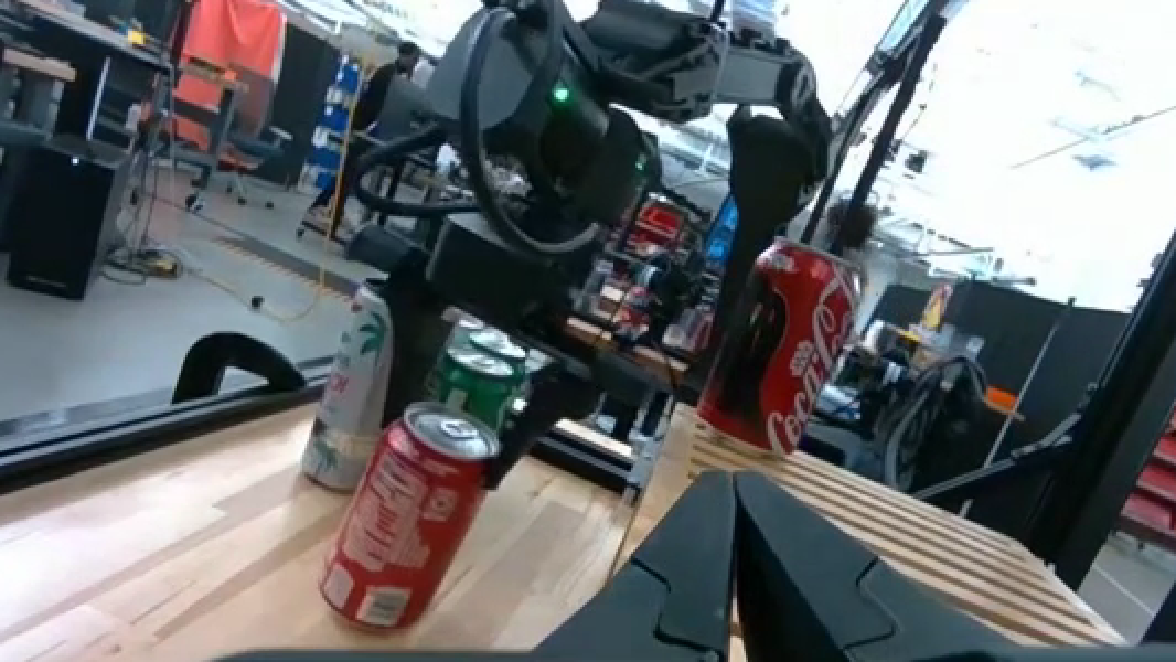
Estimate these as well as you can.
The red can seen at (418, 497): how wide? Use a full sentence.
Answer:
Edge to edge, the red can seen at (418, 497) spans 6.3 cm.
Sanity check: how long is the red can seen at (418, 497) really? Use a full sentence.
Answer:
Measured end to end, the red can seen at (418, 497) is approximately 13.1 cm.
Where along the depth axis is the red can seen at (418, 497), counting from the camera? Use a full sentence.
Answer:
The z-distance from the camera to the red can seen at (418, 497) is 38.7 cm.
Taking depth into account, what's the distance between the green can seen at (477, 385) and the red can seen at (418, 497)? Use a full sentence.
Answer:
The green can seen at (477, 385) and the red can seen at (418, 497) are 17.5 cm apart.
